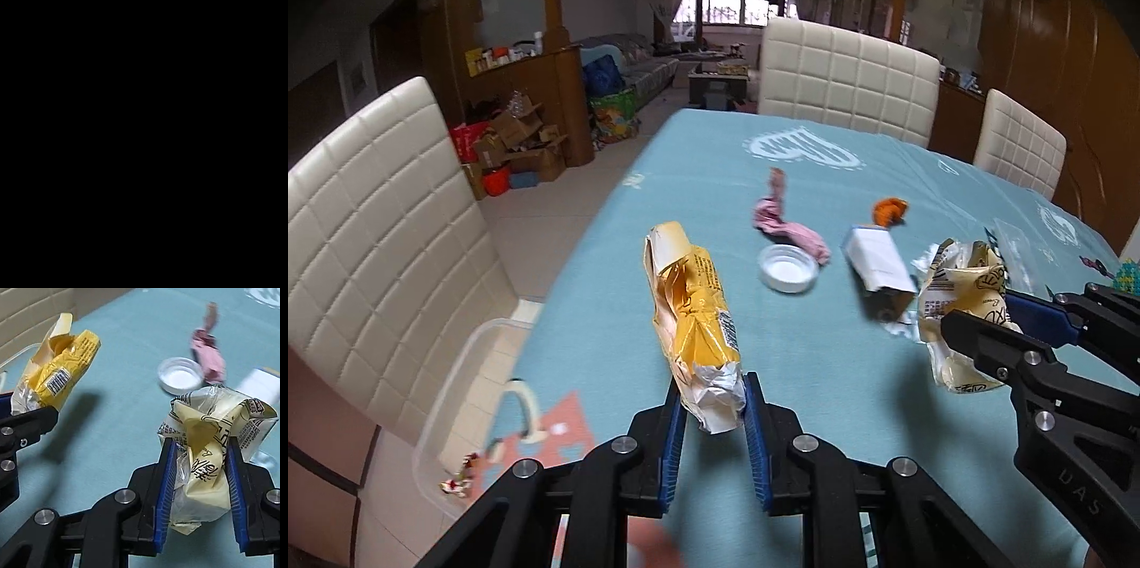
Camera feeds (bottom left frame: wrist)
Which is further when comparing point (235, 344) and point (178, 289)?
point (178, 289)

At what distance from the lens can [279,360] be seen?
10.16 inches

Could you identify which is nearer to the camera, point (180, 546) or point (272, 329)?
point (180, 546)

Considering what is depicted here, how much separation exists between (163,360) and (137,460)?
0.114 m

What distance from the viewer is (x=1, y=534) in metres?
0.176

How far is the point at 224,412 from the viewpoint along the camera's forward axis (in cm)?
10.9

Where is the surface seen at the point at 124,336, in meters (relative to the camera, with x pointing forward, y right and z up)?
(0.290, -0.020, 0.102)

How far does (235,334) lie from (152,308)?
0.116 metres

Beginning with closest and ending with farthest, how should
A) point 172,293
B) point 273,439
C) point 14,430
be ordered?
point 14,430, point 273,439, point 172,293

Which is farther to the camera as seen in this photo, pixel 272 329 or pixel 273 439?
pixel 272 329

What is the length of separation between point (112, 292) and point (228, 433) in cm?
194.5

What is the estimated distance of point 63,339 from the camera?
184 millimetres

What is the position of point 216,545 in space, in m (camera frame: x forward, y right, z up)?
(0.166, 0.048, -0.083)

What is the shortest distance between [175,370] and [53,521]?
205mm

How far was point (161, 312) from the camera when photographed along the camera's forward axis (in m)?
0.315

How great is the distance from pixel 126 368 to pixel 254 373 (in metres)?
0.125

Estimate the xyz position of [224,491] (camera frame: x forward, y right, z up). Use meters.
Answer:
(0.104, 0.034, -0.027)

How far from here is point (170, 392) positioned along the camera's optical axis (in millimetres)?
238

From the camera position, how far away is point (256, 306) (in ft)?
1.048

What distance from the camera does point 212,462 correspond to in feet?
0.346

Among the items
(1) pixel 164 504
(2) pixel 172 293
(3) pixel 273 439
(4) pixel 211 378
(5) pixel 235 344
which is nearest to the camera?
(1) pixel 164 504

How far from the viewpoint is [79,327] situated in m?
0.307

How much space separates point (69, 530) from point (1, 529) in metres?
0.142
